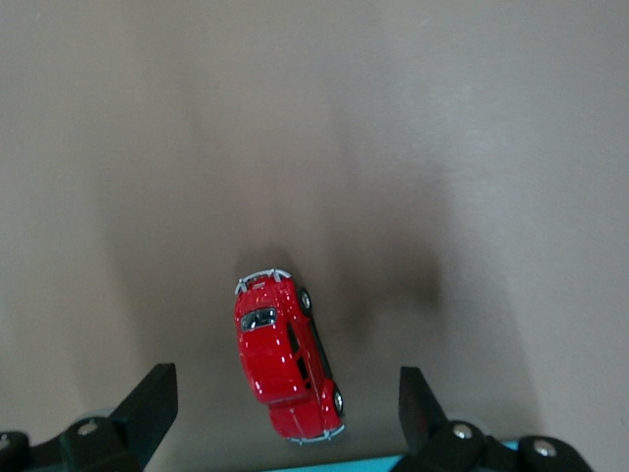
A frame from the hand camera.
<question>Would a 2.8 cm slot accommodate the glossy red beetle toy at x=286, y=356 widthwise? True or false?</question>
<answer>false</answer>
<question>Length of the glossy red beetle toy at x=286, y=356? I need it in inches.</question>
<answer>Taking its longest dimension, the glossy red beetle toy at x=286, y=356 measures about 4.2 in.</answer>
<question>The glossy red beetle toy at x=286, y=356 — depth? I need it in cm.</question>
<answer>From where the picture was taken, the glossy red beetle toy at x=286, y=356 is about 20.8 cm away.</answer>
